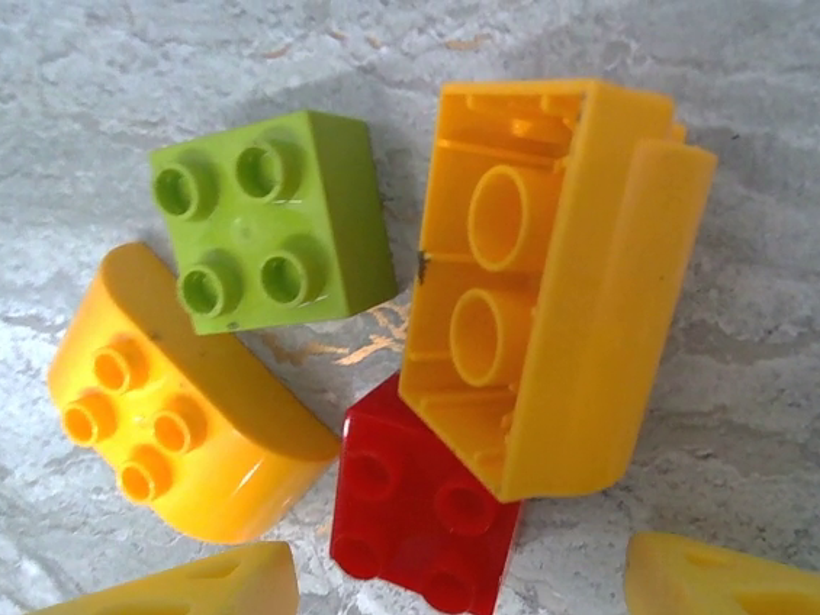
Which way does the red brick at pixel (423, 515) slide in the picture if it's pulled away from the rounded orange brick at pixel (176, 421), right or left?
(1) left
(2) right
(2) right
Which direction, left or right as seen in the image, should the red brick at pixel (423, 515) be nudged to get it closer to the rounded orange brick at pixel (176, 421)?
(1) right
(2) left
(2) left
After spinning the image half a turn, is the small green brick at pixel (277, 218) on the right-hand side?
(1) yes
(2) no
(1) yes
